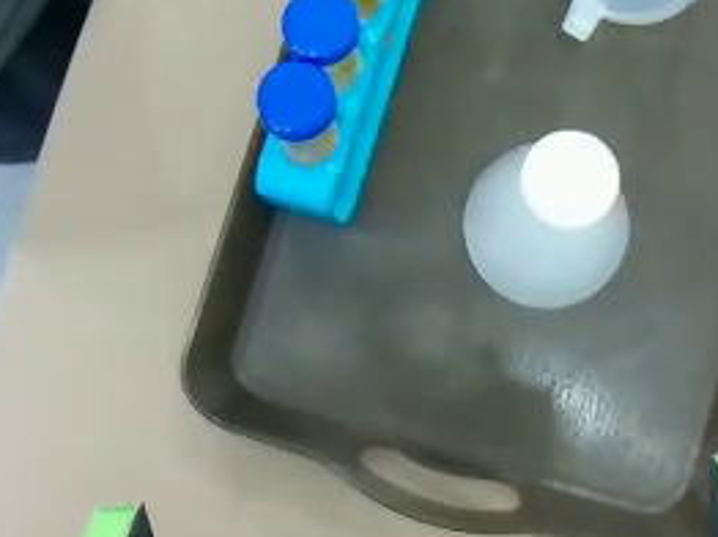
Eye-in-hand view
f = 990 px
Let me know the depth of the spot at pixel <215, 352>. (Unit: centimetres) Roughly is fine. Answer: 51 centimetres.
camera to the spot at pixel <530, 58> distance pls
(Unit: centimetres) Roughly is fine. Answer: 52 centimetres.
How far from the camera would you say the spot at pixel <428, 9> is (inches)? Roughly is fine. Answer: 21 inches.
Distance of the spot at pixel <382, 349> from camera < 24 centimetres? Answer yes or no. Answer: No.
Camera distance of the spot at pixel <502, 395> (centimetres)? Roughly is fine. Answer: 51 centimetres.
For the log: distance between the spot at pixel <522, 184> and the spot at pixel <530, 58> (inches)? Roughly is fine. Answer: 6 inches.
